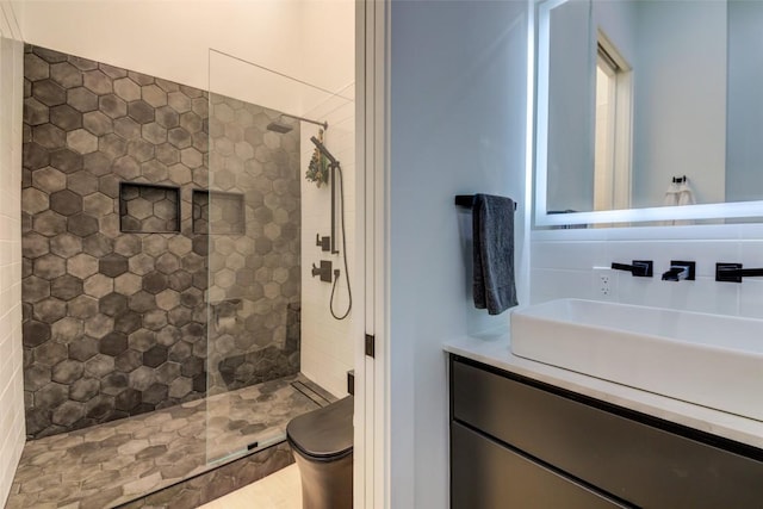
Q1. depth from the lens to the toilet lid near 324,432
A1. I'd say 223.9 cm.

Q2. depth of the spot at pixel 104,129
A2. I'd say 312.9 cm.

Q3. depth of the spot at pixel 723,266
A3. I'd say 186.1 cm.

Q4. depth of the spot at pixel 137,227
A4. I'd say 330.0 cm.

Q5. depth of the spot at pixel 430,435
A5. I'd say 189.5 cm.

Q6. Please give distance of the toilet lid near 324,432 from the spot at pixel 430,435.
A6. Somewhere around 65.5 cm.

